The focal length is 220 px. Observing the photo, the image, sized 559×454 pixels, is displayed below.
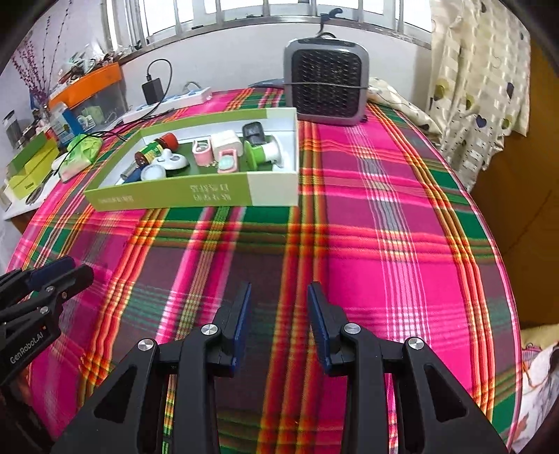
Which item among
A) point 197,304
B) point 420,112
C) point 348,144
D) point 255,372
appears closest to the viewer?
point 255,372

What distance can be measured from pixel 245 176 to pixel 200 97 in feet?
1.271

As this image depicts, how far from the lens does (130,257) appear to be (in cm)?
15.3

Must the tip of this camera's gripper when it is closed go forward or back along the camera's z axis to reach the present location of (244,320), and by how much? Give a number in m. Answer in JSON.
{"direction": "back", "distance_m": 0.042}

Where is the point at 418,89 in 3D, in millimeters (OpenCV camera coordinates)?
(478, -492, 487)

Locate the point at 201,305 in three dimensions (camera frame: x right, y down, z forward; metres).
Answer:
(-0.050, 0.046, 0.128)

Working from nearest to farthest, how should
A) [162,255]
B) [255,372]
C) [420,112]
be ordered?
1. [255,372]
2. [162,255]
3. [420,112]

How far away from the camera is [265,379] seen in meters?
0.099

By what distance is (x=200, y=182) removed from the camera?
15.9 centimetres

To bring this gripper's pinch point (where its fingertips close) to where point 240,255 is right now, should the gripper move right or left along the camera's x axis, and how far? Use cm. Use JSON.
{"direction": "left", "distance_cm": 2.8}

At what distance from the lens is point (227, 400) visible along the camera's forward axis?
90 mm

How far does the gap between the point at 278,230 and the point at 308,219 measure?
0.083ft

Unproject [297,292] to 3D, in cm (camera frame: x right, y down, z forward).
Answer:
(1.2, 3.6, 13.1)

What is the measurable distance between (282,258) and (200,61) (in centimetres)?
69.3

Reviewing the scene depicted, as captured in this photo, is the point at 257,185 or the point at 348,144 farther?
the point at 348,144

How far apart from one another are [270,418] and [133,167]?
29.9 centimetres

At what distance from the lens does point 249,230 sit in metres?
0.164

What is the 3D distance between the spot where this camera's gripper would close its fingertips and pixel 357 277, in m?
0.052

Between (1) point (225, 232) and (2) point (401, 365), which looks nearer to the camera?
(2) point (401, 365)

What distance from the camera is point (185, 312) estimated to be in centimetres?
12.5

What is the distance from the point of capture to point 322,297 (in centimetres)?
10.0

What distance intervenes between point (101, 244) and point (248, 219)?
0.517 ft

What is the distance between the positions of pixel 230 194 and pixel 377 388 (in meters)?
0.161

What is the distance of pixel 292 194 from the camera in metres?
0.167

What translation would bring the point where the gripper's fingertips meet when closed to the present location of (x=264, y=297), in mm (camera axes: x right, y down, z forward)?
(-10, 3, 1)

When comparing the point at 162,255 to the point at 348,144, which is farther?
the point at 348,144

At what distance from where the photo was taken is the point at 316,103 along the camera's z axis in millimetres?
252
